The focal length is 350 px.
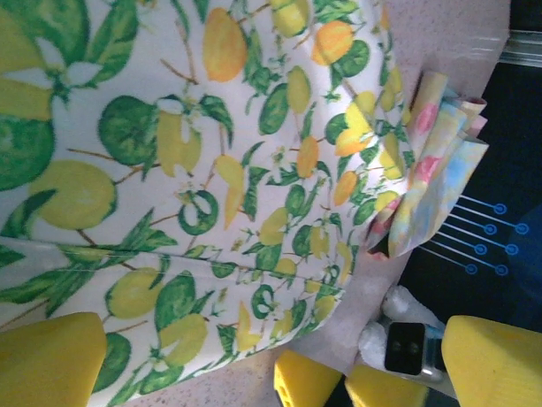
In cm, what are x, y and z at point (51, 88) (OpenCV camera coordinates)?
(-5.2, -2.7, 8.1)

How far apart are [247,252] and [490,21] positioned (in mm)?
453

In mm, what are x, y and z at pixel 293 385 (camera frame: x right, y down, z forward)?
(18, 143, 267)

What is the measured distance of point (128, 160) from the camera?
102 mm

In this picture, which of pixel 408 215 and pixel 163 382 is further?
pixel 408 215

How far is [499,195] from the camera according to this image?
1.873 feet

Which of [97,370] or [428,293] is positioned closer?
[97,370]

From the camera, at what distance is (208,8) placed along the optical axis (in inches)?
4.28

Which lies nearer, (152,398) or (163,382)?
(163,382)

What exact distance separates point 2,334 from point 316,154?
0.150 m

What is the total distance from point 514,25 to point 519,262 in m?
0.369

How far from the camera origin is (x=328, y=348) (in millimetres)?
411

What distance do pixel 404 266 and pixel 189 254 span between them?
53.2 centimetres

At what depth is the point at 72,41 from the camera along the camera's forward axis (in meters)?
0.082

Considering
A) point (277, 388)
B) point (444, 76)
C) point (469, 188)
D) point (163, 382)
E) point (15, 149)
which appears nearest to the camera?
point (15, 149)

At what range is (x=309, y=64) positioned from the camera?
0.160 m

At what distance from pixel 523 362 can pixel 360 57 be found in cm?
14.8

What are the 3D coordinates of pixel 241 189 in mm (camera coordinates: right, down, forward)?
(-13, -6, 149)

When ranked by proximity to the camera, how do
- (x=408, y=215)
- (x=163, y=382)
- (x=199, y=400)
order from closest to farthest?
1. (x=163, y=382)
2. (x=199, y=400)
3. (x=408, y=215)

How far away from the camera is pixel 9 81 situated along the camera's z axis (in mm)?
74

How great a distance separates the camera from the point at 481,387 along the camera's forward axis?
7.7 centimetres

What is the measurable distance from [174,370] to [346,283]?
14.8cm

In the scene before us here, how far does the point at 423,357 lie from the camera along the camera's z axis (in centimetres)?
26.4
